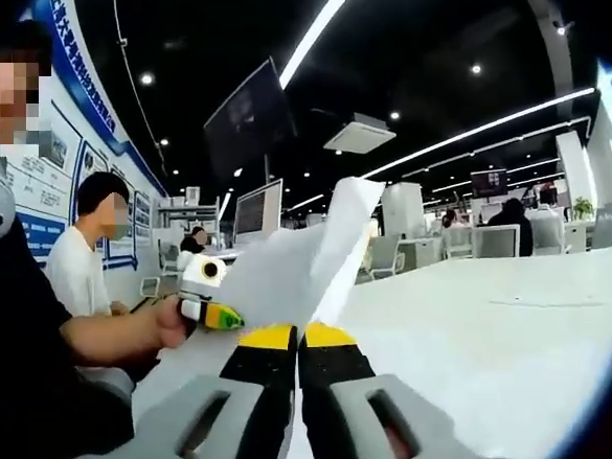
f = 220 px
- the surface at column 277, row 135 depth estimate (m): 0.717
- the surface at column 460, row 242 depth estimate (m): 2.882
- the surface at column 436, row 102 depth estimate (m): 2.630
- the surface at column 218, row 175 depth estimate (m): 1.023
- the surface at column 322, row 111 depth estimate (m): 3.062
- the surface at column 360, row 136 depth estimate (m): 3.219
